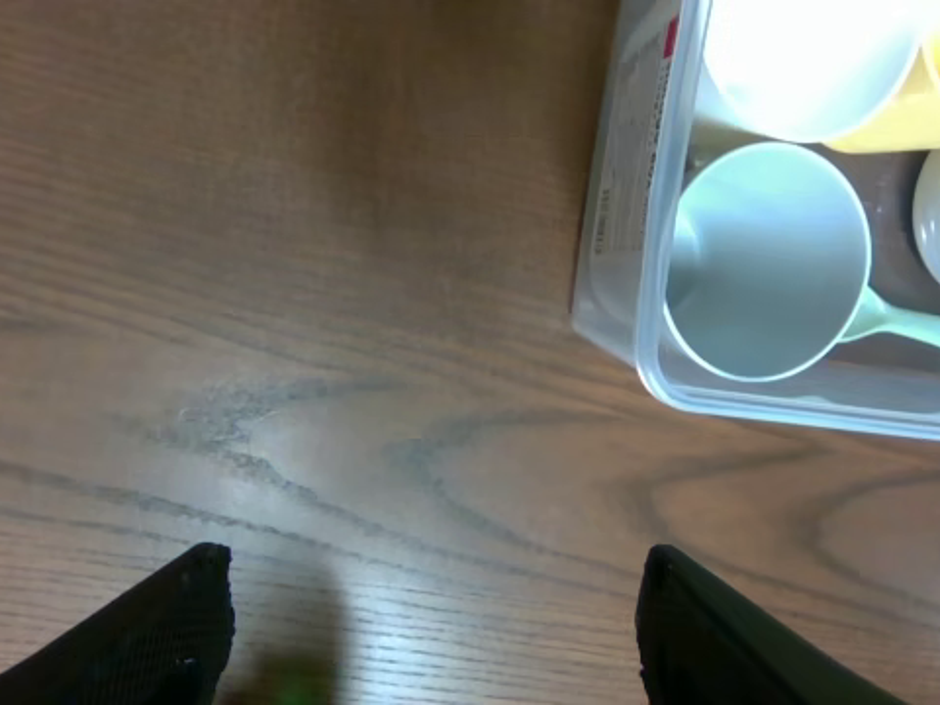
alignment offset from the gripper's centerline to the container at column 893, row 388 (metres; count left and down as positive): -0.232, 0.081
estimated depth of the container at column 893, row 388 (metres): 0.312
